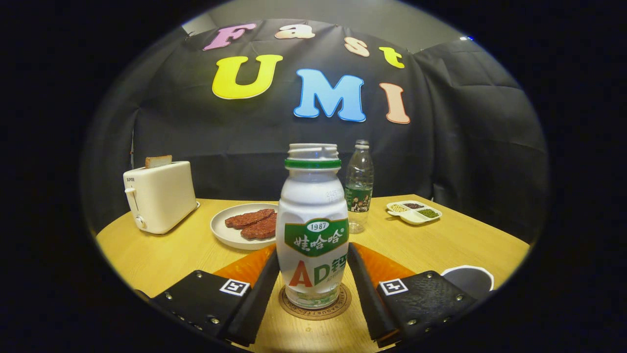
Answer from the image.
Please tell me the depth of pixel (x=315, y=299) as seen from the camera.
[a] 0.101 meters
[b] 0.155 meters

a

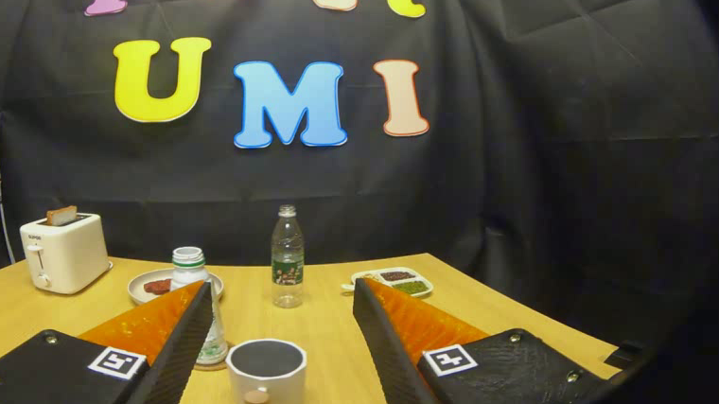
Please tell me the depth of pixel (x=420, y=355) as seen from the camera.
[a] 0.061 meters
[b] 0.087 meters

b

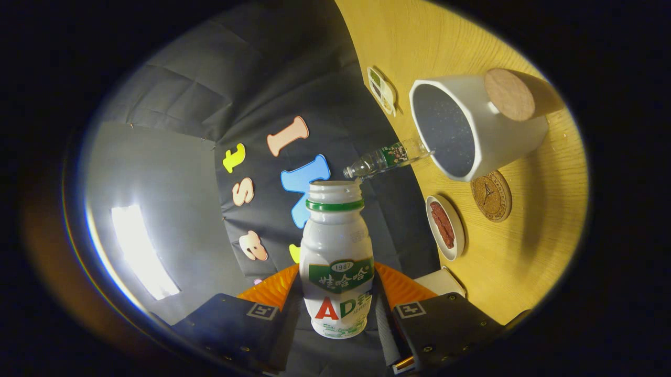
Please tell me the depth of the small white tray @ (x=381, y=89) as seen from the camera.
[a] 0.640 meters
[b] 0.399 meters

b

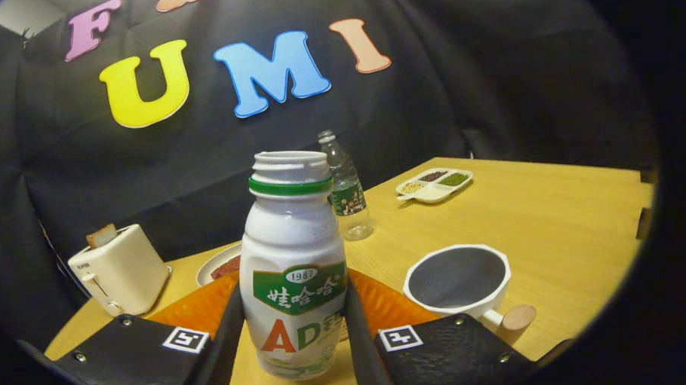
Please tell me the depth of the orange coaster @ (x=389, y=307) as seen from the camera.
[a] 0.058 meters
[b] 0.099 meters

b

